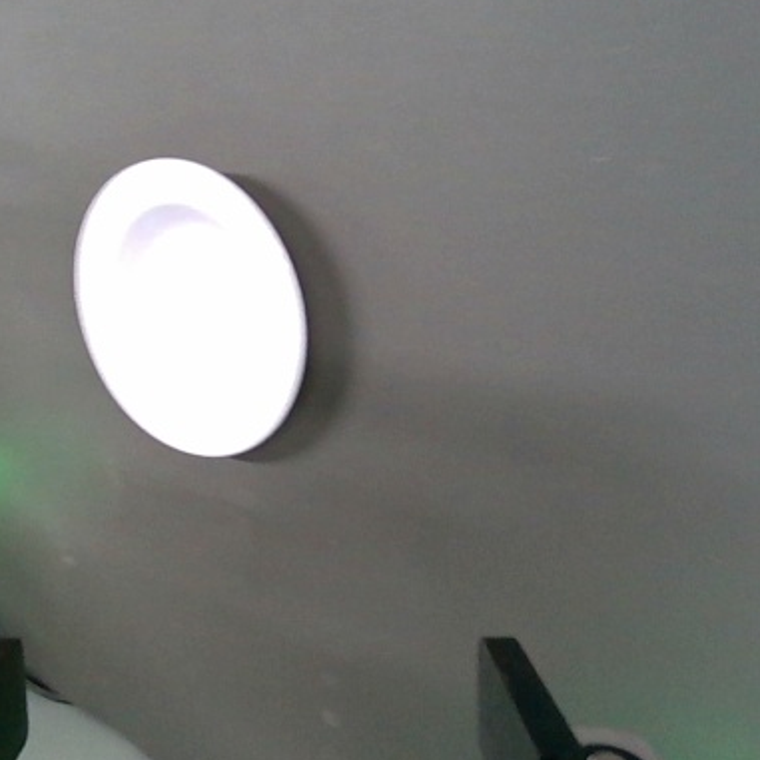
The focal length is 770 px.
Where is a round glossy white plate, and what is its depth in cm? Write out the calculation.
Location: (186, 284)
Endpoints: (142, 162), (238, 452)
Size in the image = √((238 - 142)² + (452 - 162)²) = 305 px
Real size ≈ 21.6 cm
Distance from the camera = focal length × real size / size in the image = 770 × 21.6 / 305 = 54.5 cm
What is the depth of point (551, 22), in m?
0.393
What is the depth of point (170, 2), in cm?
52.9
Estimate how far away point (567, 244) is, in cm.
41.9
